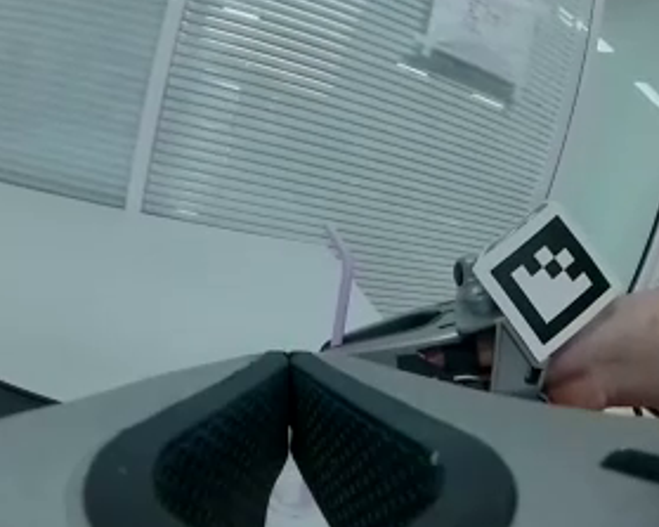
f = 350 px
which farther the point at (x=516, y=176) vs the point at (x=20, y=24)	the point at (x=516, y=176)
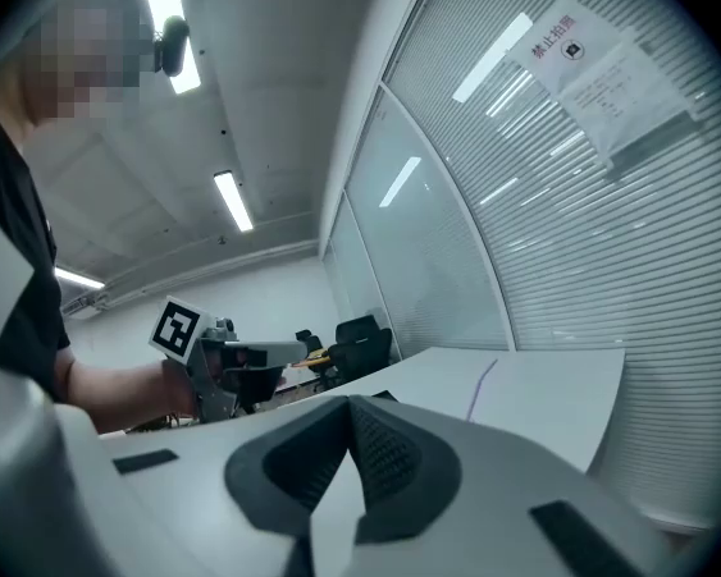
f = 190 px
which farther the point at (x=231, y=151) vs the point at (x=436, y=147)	the point at (x=231, y=151)
